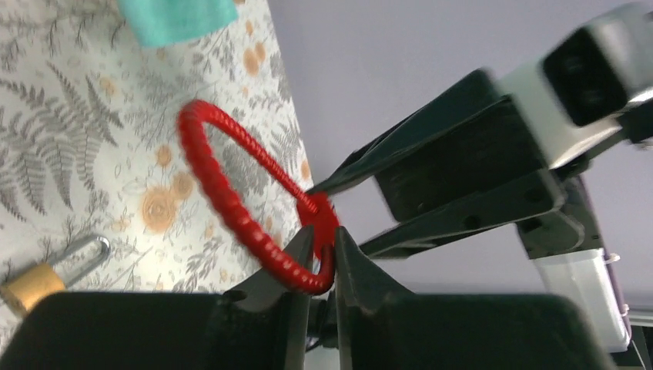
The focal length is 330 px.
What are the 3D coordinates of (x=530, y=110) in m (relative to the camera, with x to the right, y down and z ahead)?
(0.112, -0.043, 0.181)

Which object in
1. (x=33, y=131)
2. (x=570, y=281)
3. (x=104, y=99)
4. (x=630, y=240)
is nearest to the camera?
(x=33, y=131)

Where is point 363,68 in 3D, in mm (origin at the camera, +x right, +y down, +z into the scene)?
(67, -230, 637)

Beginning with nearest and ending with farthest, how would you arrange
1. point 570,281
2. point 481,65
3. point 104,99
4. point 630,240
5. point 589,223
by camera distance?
1. point 589,223
2. point 104,99
3. point 570,281
4. point 481,65
5. point 630,240

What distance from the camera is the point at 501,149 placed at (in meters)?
0.183

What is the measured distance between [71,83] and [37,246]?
127 mm

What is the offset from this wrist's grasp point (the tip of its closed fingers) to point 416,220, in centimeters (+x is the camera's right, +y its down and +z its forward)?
(5.0, -0.1, 3.1)

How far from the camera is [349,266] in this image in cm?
9.5

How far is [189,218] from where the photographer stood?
0.370m

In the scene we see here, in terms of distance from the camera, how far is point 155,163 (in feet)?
1.084

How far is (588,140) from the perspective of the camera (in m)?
0.173

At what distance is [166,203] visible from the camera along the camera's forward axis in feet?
1.120

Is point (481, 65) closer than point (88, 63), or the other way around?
point (88, 63)

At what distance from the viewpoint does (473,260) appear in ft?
2.427

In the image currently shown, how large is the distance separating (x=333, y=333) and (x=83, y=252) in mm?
343

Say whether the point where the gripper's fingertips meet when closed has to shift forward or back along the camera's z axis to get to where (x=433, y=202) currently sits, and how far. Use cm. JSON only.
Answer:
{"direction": "forward", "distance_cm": 6.4}

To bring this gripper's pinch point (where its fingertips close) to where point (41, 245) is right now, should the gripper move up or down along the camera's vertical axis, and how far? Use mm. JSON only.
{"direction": "down", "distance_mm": 22}

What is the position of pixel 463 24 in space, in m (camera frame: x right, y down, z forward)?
(0.231, -0.279, 0.558)

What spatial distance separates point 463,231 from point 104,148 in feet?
0.954

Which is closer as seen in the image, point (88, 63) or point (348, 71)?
point (88, 63)

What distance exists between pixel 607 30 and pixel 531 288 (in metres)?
0.745

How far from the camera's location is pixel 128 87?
0.307 metres

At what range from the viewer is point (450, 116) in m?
0.181

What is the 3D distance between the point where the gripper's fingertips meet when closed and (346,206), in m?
0.662

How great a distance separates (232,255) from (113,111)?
223 mm

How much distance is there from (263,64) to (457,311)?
0.567 meters

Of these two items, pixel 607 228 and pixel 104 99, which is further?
pixel 607 228
